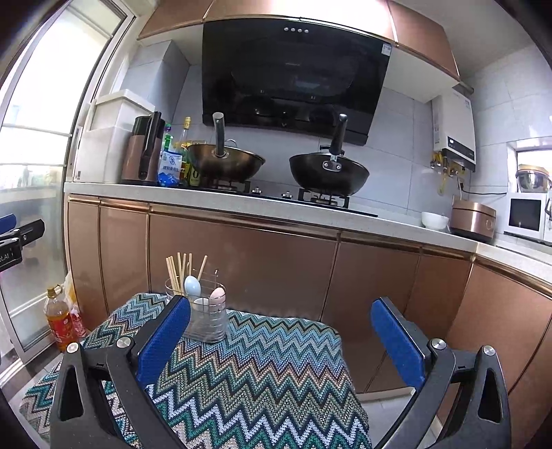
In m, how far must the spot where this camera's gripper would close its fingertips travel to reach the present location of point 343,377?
0.381

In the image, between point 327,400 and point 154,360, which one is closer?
point 154,360

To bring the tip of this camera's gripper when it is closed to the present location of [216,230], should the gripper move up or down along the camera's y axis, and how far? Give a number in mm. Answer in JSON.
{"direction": "up", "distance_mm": 50}

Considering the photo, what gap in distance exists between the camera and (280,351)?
0.446 metres

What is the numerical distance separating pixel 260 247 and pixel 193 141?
87.5 cm

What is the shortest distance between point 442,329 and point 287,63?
50.76 inches

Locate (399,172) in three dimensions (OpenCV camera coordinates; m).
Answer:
(0.701, -0.371, 1.079)

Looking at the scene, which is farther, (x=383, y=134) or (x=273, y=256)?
(x=383, y=134)

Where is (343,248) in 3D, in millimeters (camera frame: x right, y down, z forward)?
(174, 37, 573)

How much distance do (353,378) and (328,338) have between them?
1.209 feet

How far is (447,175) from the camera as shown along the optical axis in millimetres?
1031

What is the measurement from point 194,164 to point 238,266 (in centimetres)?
46.6

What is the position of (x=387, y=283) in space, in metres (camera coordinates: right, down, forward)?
(0.333, 0.150, 0.592)

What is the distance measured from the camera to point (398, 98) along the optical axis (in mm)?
991

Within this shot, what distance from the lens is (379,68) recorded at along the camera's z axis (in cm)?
67.1

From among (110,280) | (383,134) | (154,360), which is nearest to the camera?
(154,360)

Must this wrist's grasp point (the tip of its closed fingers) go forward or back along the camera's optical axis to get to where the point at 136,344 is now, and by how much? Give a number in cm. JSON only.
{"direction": "back", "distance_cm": 6.4}

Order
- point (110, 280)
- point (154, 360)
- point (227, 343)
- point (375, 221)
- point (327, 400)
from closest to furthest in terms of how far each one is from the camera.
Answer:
point (154, 360) → point (327, 400) → point (227, 343) → point (375, 221) → point (110, 280)

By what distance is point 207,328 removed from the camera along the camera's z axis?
1.402ft

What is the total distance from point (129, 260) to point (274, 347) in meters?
0.551

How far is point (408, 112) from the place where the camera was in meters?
1.006

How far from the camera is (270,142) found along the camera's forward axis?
1.071 meters

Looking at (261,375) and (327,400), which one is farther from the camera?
(261,375)

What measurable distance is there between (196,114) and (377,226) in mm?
1144

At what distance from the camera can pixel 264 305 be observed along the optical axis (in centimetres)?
60.7

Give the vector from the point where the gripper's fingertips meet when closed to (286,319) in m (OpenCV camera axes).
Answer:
(0.016, 0.209, 0.461)

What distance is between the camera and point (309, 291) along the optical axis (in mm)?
598
